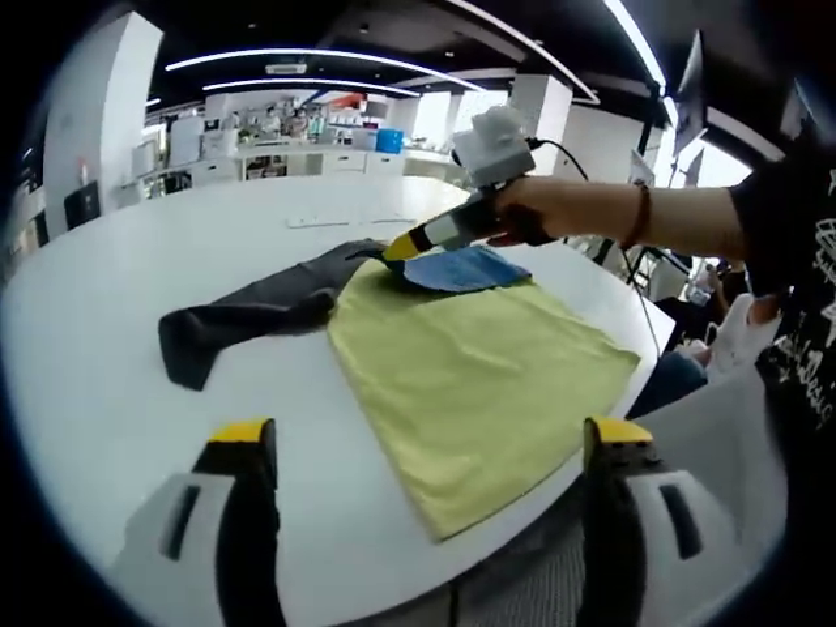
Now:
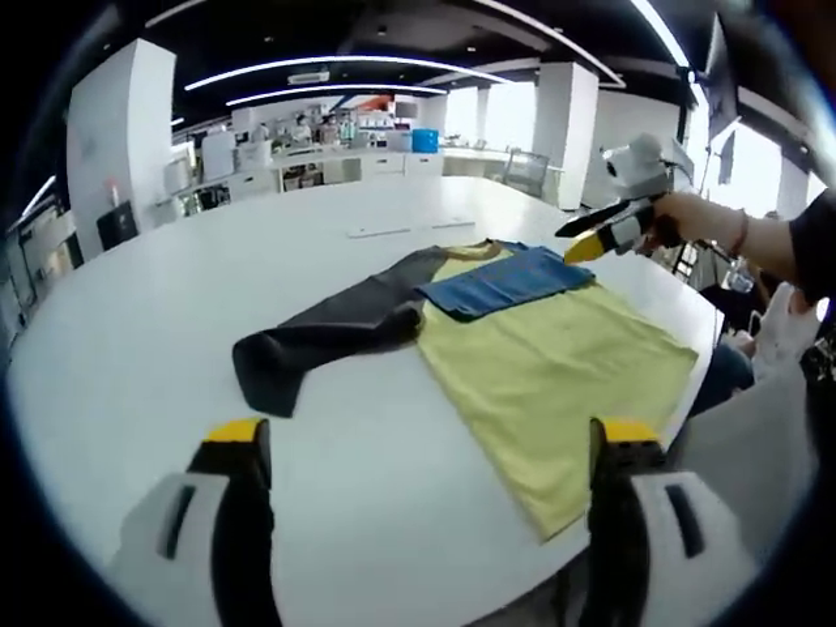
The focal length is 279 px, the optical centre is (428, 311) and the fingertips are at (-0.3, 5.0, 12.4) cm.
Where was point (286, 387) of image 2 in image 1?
[202, 362]
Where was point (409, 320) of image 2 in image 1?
[321, 305]
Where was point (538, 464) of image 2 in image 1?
[436, 458]
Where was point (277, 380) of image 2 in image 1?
[196, 356]
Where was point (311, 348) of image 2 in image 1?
[229, 327]
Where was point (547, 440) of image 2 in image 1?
[452, 435]
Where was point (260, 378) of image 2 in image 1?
[183, 353]
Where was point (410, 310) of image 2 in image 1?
[324, 295]
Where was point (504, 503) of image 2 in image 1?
[397, 497]
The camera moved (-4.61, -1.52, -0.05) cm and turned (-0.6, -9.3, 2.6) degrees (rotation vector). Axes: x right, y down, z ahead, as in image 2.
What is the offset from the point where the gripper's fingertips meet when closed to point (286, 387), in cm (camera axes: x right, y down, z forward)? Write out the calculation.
In image 1: (202, 362)
Lens distortion: too large to triangulate
Depth ≈ 23.2 cm
Right of the camera ≈ -13.3 cm
Down from the camera ≈ 7.2 cm
From the fingertips = (right, down, depth) − fingertips = (-13.3, 7.2, 23.2) − (-0.3, 5.0, 12.4) = (-13.0, 2.2, 10.8) cm
Is that point where the fingertips would close? no
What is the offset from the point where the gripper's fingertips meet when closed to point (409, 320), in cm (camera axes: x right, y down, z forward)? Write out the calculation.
In image 1: (321, 305)
Lens distortion: too large to triangulate
Depth ≈ 30.2 cm
Right of the camera = (x − centre x) × depth / focal length = (409 − 428) × 30.2 / 279 = -2.1 cm
Down from the camera = (y − centre y) × depth / focal length = (320 − 311) × 30.2 / 279 = 1.0 cm
From the fingertips = (right, down, depth) − fingertips = (-2.1, 1.0, 30.2) − (-0.3, 5.0, 12.4) = (-1.8, -4.0, 17.8) cm
Is that point where the fingertips would close? no
